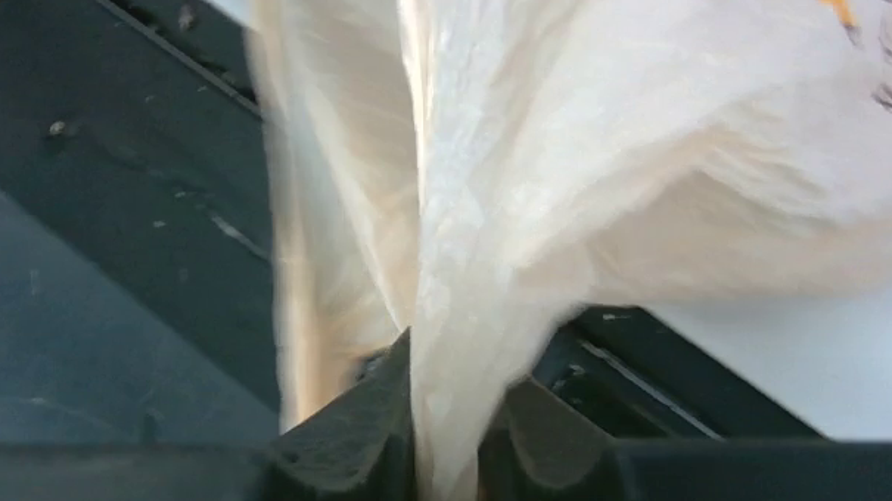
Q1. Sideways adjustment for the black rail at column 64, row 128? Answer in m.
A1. Should be 0.236 m to the left.

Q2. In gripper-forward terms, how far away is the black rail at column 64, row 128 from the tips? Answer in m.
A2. Around 0.224 m forward.

